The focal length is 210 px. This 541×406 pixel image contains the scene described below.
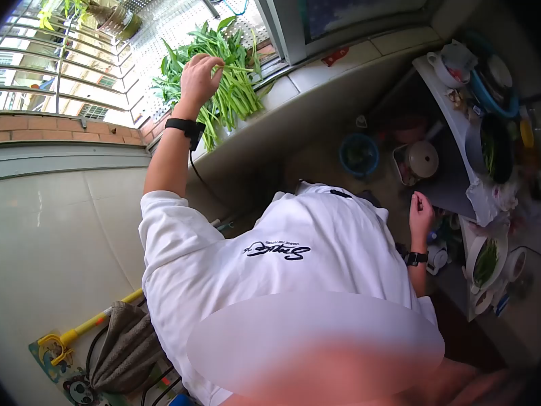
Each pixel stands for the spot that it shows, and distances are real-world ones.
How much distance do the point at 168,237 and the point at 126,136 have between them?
1.572 ft

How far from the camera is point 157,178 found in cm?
32.9

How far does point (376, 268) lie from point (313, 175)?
1.138m

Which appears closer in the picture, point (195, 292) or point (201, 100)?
point (195, 292)

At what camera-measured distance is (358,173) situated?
1078mm

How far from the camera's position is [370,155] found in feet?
3.463

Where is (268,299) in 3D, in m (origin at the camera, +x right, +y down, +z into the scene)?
(-0.002, 0.105, 0.209)

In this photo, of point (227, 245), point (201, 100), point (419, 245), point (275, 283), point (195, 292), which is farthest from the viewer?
point (419, 245)

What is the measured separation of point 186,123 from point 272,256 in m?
0.299

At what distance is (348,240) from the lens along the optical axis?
1.008 ft

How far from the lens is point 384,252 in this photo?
28.8 centimetres

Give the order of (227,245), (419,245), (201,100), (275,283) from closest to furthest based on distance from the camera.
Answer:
(275,283) → (227,245) → (201,100) → (419,245)

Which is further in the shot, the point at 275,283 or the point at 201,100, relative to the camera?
the point at 201,100

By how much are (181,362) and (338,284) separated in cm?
20.1

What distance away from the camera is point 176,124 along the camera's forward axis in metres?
0.354

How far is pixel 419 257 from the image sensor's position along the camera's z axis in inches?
16.35

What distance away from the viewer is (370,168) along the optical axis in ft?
3.429

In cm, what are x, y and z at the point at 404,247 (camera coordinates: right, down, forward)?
(36.9, 11.9, 47.5)

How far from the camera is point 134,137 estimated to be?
0.559 m

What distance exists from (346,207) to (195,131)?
34.4cm

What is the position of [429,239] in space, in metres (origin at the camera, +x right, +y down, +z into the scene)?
(0.897, 0.199, 0.901)

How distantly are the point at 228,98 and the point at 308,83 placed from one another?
8.66 inches

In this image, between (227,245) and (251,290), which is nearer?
(251,290)
